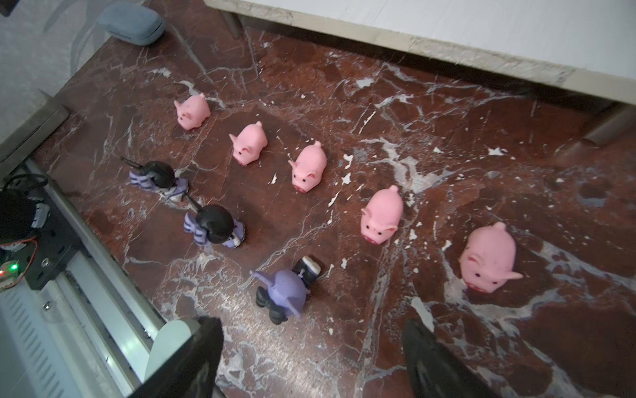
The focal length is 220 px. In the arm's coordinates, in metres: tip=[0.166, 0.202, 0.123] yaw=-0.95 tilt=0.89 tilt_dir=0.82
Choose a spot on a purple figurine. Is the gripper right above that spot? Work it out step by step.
Purple figurine: pixel (284, 291)
Spot straight below the gripper: (339, 313)
Offset right in the image ~ -0.039 m
Offset up in the image ~ 0.017 m
Image right, in the arm's axes = (cos(yaw), sin(yaw)) = (cos(-0.95), sin(-0.95)) = (0.582, -0.813)
Image up, in the arm's axes = (-sin(yaw), cos(yaw)) = (0.813, 0.582)
Move = offset right * image right + offset up * image up = -0.039 * (0.582, -0.813) + 0.017 * (0.813, 0.582) = (-0.009, 0.042) m
New position = tip + move = (0.166, 0.202) + (-0.009, 0.042) = (0.157, 0.244) m
Distance to move = sqrt((-0.009)**2 + 0.042**2) = 0.043 m
Lined up (within 0.02 m)? 0.043 >= 0.02, so no
